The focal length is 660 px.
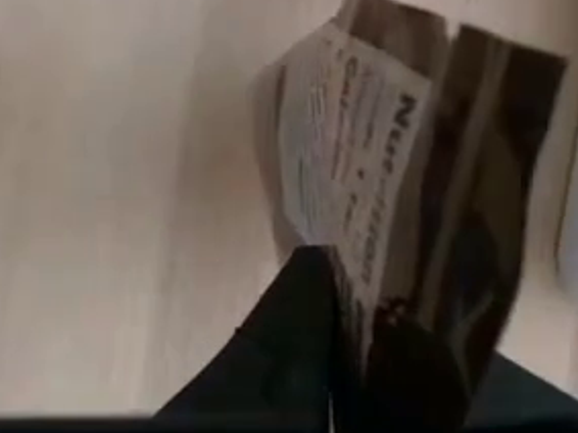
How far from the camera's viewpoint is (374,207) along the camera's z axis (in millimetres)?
81

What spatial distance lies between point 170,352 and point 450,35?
17.1cm

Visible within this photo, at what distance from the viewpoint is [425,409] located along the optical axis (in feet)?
0.21

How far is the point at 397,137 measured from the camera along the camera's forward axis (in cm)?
7.7

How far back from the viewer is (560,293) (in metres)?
0.23

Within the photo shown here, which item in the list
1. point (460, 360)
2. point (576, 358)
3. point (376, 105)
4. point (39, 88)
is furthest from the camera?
point (576, 358)

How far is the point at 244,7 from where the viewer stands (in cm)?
20.6

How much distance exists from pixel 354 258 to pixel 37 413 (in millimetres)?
166

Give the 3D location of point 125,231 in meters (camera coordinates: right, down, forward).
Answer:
(-0.052, 0.005, 0.211)

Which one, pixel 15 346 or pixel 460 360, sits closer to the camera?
pixel 460 360

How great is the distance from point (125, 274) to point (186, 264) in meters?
0.02

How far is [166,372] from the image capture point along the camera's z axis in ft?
0.71

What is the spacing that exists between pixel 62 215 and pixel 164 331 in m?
0.05

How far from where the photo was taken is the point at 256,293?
217 millimetres

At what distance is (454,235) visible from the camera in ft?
0.20

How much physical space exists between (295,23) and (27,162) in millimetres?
95

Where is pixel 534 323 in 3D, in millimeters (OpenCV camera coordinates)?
(81, 35, 227)

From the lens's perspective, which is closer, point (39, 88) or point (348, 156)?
point (348, 156)

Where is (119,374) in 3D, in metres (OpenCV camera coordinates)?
(-0.055, 0.051, 0.216)

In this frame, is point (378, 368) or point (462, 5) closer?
point (378, 368)

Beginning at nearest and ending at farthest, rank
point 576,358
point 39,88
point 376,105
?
point 376,105
point 39,88
point 576,358

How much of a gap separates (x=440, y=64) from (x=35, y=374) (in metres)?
0.19

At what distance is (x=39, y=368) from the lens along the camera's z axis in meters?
0.21
